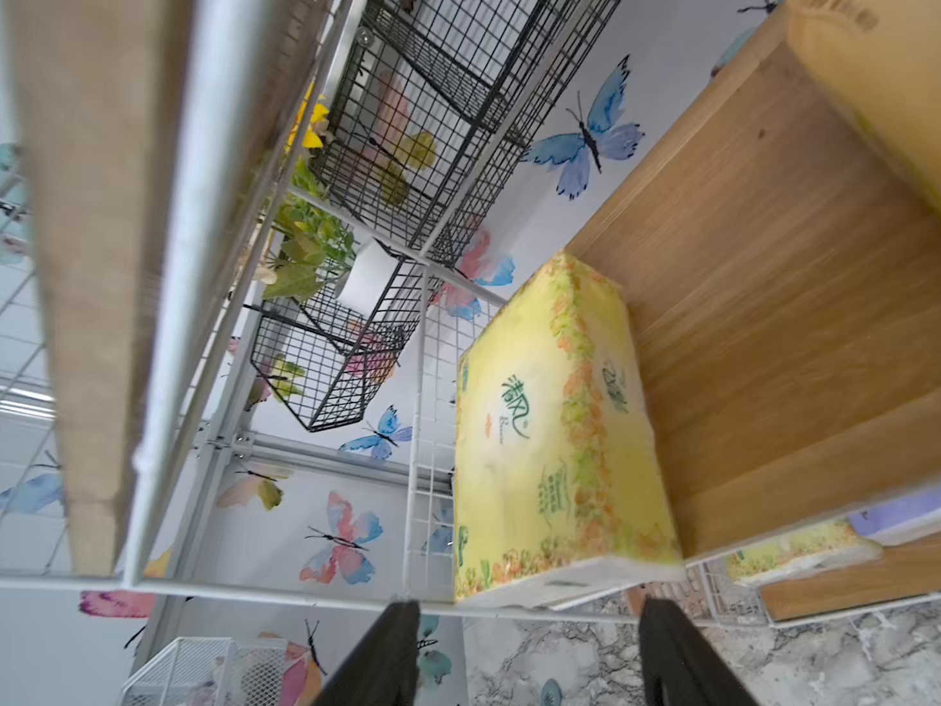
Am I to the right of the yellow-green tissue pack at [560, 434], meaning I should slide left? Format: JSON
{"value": false}
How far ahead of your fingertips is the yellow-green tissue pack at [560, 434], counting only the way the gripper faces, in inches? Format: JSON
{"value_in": 2.7}
